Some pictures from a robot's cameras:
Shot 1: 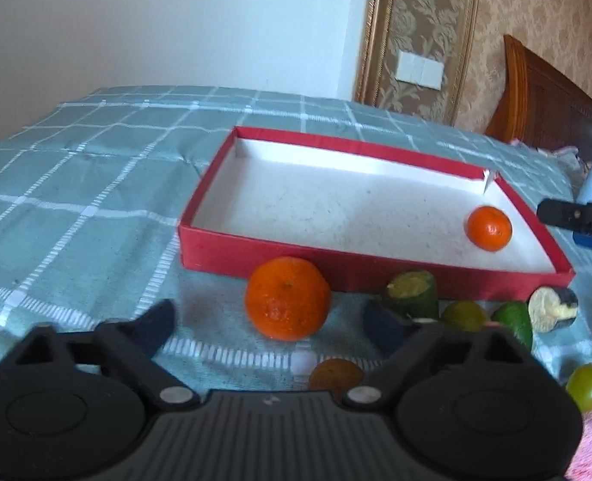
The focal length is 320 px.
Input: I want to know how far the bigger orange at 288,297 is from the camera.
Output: 14.9 centimeters.
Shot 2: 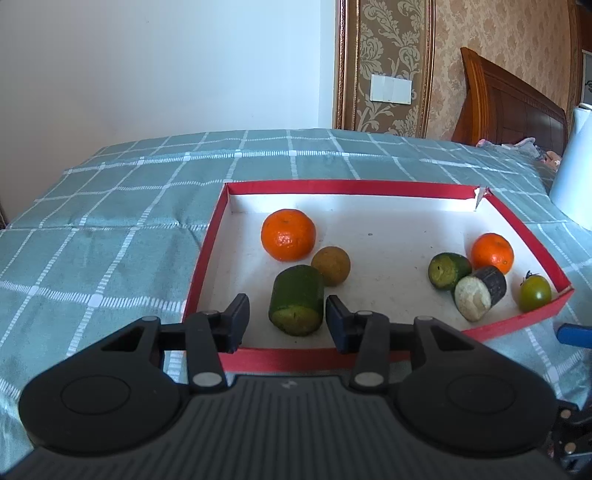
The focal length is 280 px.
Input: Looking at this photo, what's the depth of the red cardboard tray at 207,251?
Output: 19.8 centimeters.
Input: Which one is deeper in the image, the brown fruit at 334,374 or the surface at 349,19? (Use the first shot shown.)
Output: The surface at 349,19.
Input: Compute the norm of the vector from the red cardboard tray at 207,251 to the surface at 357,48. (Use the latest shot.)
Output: 77.8 centimeters.
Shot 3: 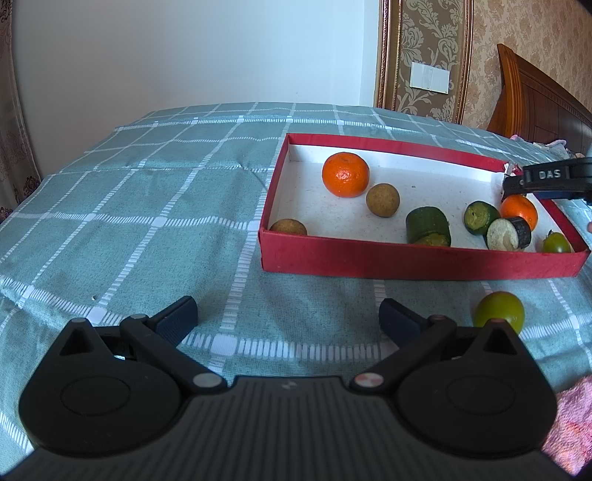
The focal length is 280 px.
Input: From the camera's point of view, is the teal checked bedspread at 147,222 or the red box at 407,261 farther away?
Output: The teal checked bedspread.
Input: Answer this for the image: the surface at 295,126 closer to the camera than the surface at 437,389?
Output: No.
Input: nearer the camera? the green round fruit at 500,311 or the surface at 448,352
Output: The surface at 448,352.
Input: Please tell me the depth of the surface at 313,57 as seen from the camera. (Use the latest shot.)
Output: 73.5 centimeters.
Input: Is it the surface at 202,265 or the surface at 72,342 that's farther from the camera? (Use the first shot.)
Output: The surface at 202,265.
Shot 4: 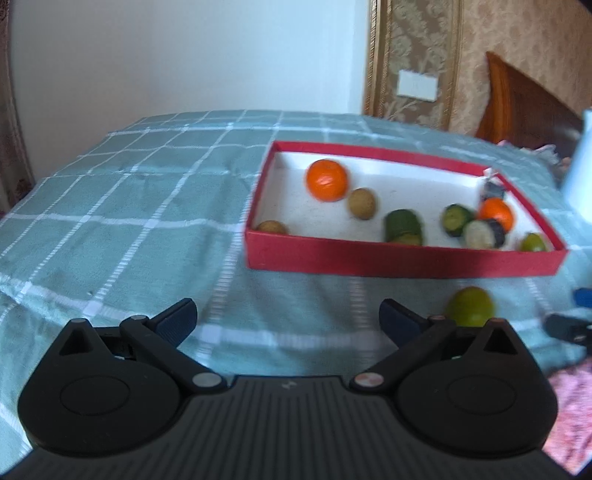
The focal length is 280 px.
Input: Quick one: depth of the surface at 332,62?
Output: 76.6 centimeters.
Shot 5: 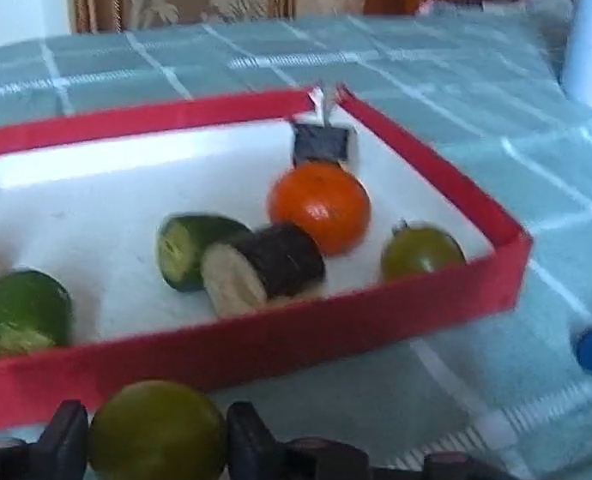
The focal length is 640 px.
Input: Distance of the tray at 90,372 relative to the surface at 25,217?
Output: 14.5 centimeters.
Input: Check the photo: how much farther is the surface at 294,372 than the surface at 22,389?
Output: 4.9 centimeters.
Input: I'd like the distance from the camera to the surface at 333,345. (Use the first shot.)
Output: 16.8 centimeters.
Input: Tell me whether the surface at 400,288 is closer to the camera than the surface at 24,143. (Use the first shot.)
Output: Yes.
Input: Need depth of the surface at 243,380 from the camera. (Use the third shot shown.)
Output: 6.0 centimeters.
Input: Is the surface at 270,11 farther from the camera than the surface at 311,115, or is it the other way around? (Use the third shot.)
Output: The surface at 270,11.
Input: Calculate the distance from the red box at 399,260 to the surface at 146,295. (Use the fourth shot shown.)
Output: 17.4 centimeters.
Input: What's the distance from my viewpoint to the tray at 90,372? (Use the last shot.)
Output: 18.0 centimeters.
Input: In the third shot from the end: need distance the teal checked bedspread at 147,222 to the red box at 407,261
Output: 21.0 centimeters.
